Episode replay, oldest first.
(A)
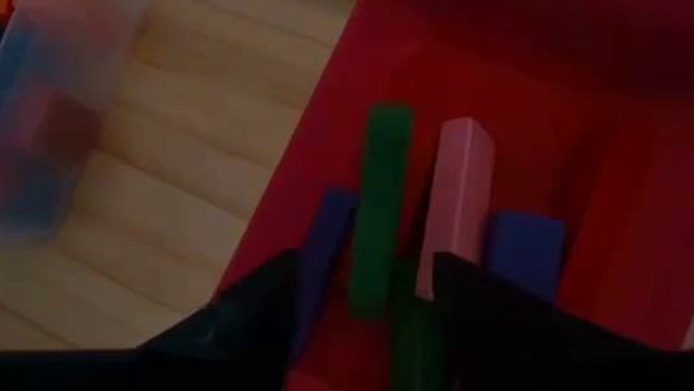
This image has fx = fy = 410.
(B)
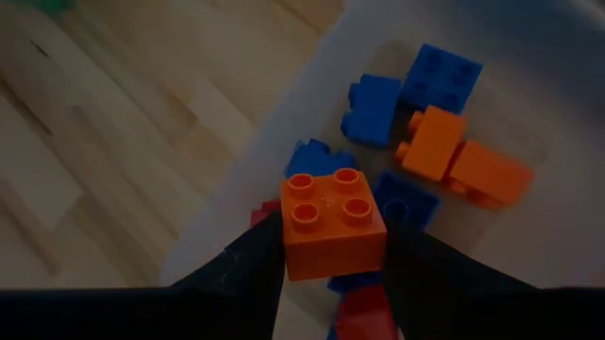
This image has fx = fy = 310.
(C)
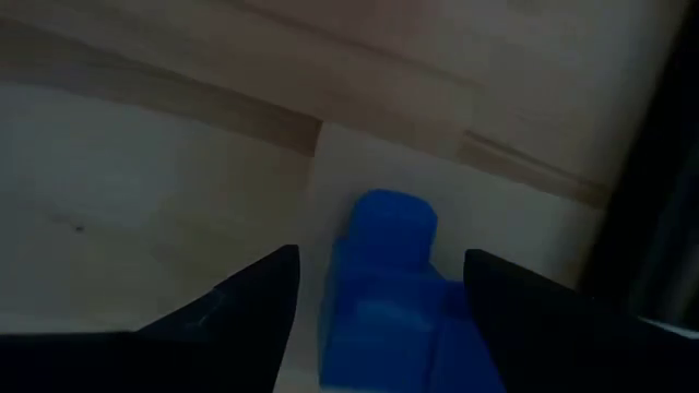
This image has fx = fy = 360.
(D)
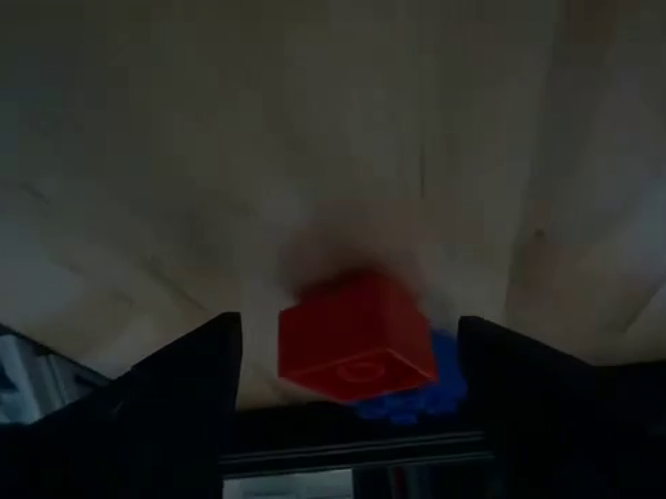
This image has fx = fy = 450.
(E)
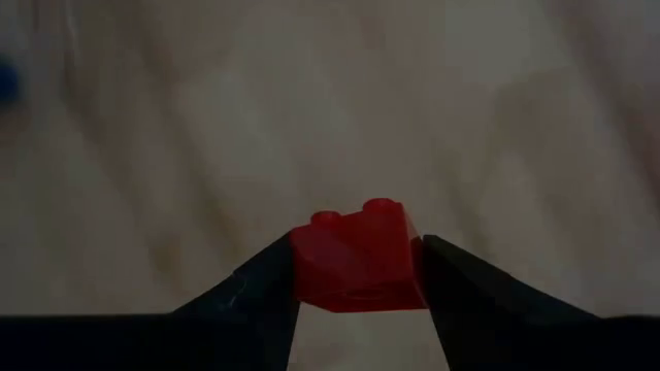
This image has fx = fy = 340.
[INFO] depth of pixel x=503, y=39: 8.4 inches.
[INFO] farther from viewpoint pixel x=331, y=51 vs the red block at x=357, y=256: Pixel x=331, y=51.
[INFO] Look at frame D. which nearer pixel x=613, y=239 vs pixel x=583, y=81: Pixel x=583, y=81.
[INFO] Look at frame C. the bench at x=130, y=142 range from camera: 4.7 inches.
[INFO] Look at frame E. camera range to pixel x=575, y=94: 8.7 inches.
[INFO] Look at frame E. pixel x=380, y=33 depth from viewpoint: 8.0 inches.
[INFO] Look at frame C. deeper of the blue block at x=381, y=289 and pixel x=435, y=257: Pixel x=435, y=257.
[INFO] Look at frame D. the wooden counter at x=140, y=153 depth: 3.3 inches.
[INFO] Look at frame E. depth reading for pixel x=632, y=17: 8.9 inches.
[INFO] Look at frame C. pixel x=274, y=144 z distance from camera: 4.9 inches.
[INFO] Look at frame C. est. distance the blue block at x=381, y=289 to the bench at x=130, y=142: 3.8 inches.
